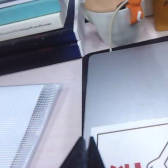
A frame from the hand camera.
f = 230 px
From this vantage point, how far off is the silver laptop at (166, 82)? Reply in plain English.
Estimated at 26.6 centimeters.
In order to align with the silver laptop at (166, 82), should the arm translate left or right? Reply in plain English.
The silver laptop at (166, 82)? right.
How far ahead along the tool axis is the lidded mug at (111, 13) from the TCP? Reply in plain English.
Looks like 26.4 centimeters.
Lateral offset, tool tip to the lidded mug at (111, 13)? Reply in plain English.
That's 0.6 centimeters right.
